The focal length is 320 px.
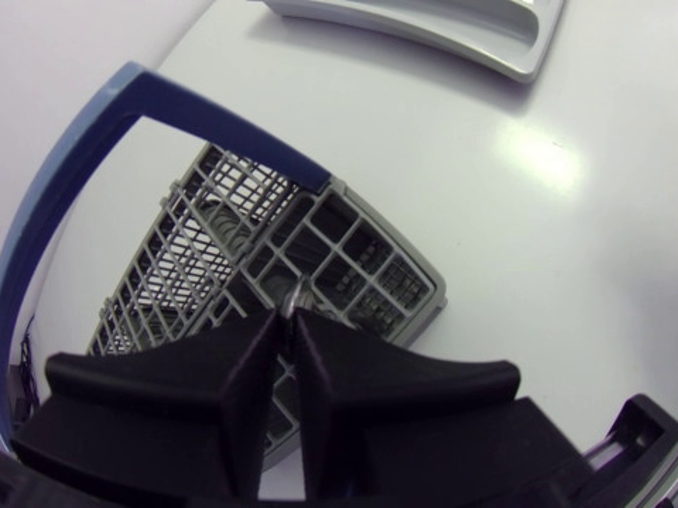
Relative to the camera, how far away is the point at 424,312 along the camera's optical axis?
4.23 inches

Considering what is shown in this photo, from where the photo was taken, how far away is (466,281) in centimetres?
21.3

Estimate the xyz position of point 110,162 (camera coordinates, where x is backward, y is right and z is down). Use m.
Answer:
(-0.449, -0.404, -0.160)

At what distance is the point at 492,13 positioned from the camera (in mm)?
215

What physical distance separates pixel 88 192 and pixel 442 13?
65.2cm

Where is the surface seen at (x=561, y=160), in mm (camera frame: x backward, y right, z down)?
(-195, 175, -66)

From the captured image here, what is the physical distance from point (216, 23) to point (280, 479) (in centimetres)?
64.0

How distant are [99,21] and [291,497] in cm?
71.7

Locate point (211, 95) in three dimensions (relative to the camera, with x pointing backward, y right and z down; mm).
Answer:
(-363, -165, -212)

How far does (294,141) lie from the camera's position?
29.1cm

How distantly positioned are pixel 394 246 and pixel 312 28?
33.6cm

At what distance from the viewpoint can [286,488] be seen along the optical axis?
0.228m

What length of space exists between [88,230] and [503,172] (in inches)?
24.09

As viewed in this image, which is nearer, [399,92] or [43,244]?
[43,244]

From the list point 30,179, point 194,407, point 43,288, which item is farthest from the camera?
point 43,288

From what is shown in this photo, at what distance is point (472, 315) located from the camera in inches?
8.15

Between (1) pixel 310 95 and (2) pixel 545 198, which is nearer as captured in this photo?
(2) pixel 545 198

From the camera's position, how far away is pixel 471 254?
215mm

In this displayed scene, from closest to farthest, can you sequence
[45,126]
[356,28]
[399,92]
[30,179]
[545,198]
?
[545,198] → [399,92] → [356,28] → [45,126] → [30,179]

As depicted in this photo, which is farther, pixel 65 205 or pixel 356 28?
pixel 356 28

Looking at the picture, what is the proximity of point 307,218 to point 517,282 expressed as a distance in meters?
0.159

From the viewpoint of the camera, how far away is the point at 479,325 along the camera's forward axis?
0.204 metres

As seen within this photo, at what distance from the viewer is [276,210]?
12.8 centimetres
